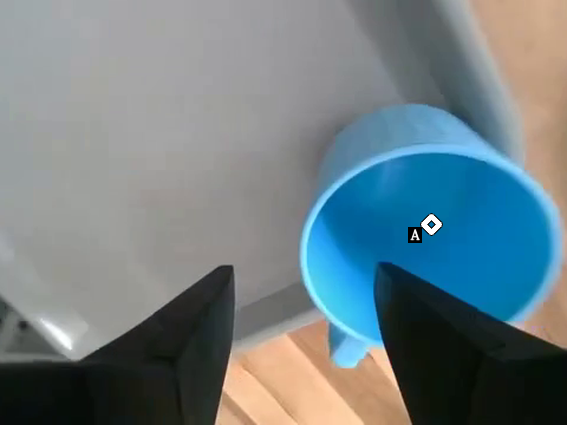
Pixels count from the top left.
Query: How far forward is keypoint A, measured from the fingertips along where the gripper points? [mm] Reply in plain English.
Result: Keypoint A: 97 millimetres.
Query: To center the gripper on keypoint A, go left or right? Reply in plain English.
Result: Right, I think.
